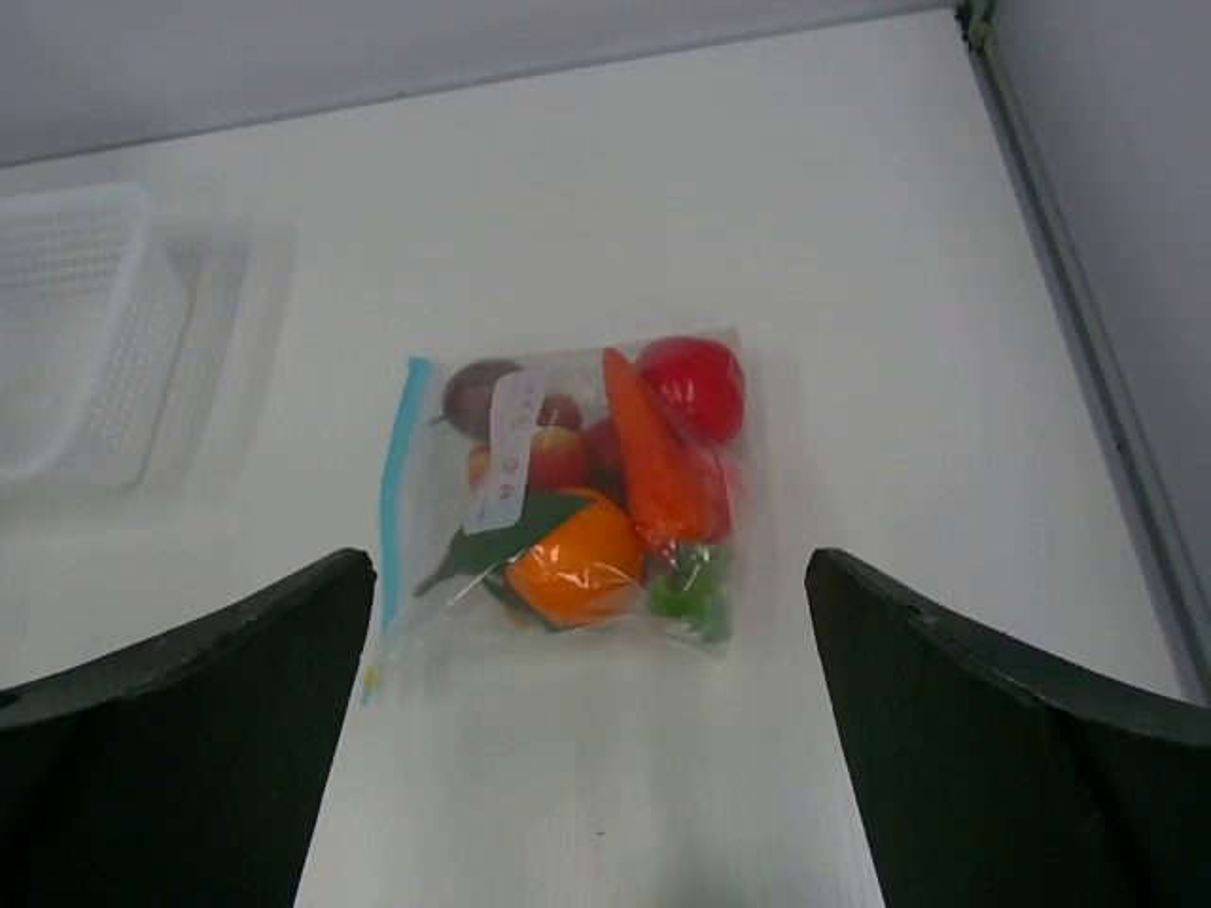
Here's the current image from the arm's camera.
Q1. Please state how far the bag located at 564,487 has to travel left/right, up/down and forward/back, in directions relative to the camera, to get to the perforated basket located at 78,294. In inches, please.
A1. Left: 18.4in, then up: 6.7in, then forward: 10.8in.

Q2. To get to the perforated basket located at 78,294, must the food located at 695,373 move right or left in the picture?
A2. Left.

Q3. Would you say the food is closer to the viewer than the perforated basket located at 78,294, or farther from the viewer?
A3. Closer.

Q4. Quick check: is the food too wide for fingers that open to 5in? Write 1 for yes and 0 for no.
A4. 0

